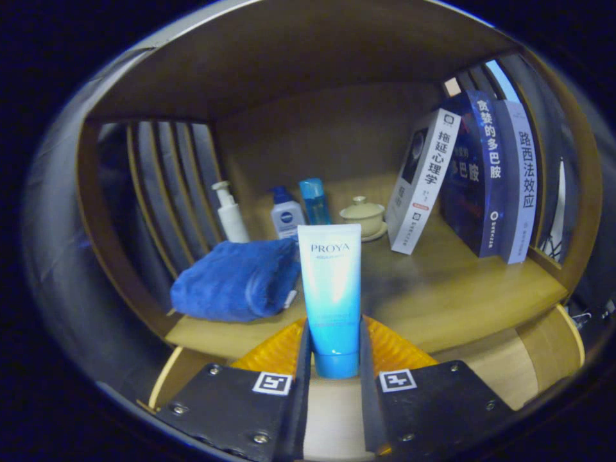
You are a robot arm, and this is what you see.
estimated depth of the spot at pixel (x=337, y=291): 4.4in
range to the spot at pixel (x=228, y=144): 16.7in
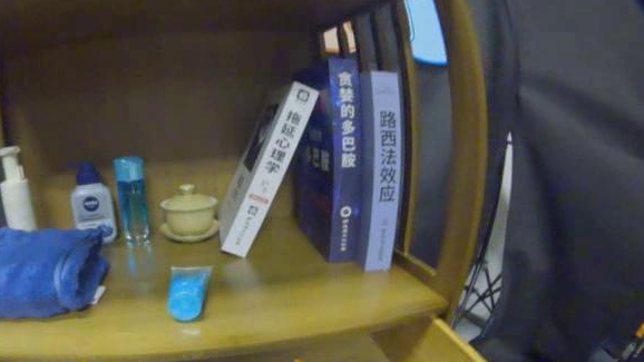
estimated depth of the slim blue bottle seen at (x=133, y=198): 17.4in
range to the small blue tube seen at (x=191, y=291): 11.3in
